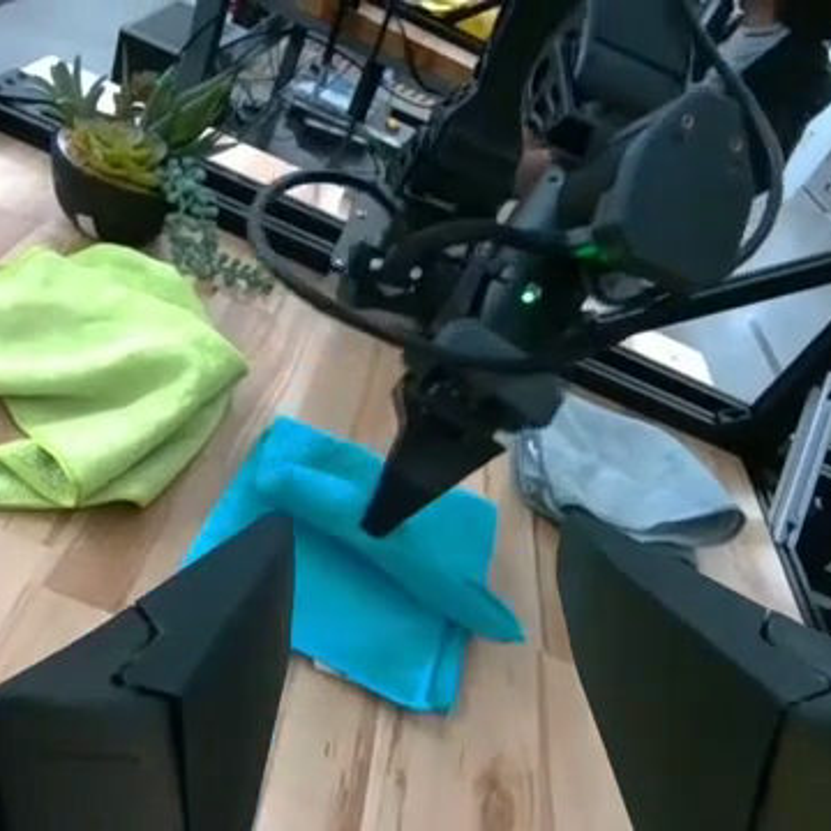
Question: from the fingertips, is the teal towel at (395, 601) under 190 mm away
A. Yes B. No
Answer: B

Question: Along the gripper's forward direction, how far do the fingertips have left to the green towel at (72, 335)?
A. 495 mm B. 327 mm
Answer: B

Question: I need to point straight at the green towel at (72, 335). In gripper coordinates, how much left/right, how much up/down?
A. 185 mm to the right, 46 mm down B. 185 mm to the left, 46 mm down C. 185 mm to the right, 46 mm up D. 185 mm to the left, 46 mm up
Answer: B

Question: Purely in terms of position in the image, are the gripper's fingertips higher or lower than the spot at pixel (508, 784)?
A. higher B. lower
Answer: A

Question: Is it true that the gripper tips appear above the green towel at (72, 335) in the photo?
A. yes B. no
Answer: B

